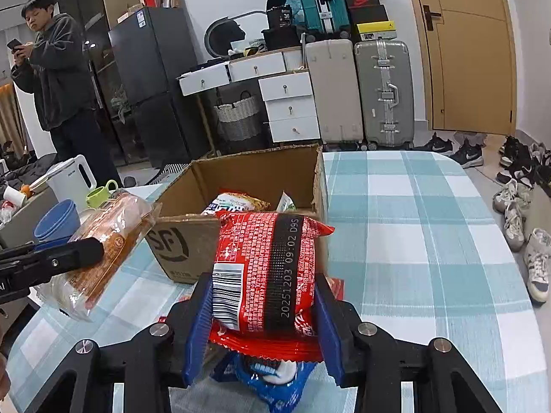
Which has the larger depth value, the white kettle or the blue packet seen at (281, 398)? Reply in plain English. Of the white kettle and the blue packet seen at (281, 398), the camera is farther from the white kettle.
Which of these two is further from the camera: the brown cardboard box seen at (182, 241), the red cone-snack bag seen at (265, 262)? Reply in plain English. Between the brown cardboard box seen at (182, 241) and the red cone-snack bag seen at (265, 262), the one lying at greater depth is the brown cardboard box.
Is the breadth of the red cone-snack bag seen at (265, 262) smaller than 100 mm? yes
Please give distance of the red cone-snack bag seen at (265, 262) from the brown cardboard box seen at (182, 241). Use millimeters. A rough figure will do. Reply in plain English. The distance from the red cone-snack bag seen at (265, 262) to the brown cardboard box seen at (182, 241) is 208 mm.
